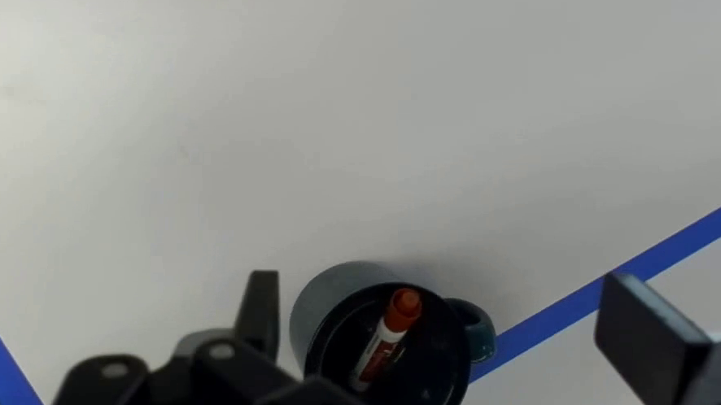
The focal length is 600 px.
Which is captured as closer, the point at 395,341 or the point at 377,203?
the point at 395,341

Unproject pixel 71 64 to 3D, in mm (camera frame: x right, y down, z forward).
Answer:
(-182, -87, 369)

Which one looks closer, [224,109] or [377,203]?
[224,109]

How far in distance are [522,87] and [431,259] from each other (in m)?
0.143

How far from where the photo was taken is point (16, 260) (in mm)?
373

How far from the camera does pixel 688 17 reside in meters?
0.479

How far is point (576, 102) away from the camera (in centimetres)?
46.4

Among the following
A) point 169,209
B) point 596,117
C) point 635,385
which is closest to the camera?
point 635,385

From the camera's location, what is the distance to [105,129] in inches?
14.91

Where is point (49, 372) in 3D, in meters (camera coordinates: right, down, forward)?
(-0.209, 0.115, 0.385)

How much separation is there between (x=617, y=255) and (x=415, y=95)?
0.214 m

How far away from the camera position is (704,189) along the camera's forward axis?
504mm

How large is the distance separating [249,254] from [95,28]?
176 millimetres

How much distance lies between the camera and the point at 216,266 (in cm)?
40.7

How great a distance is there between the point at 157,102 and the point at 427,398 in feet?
0.844

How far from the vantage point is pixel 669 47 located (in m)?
0.478

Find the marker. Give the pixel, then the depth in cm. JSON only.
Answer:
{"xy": [386, 341], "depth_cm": 35.7}

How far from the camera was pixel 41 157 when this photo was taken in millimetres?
371
